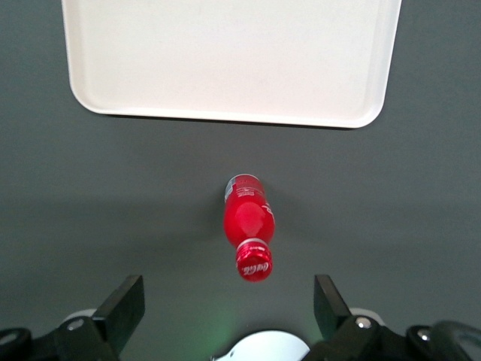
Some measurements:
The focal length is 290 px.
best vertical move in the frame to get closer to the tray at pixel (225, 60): up
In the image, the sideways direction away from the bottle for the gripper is left.
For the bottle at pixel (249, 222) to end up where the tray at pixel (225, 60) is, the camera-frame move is 3 centimetres to the left, 18 centimetres up and 9 centimetres forward.
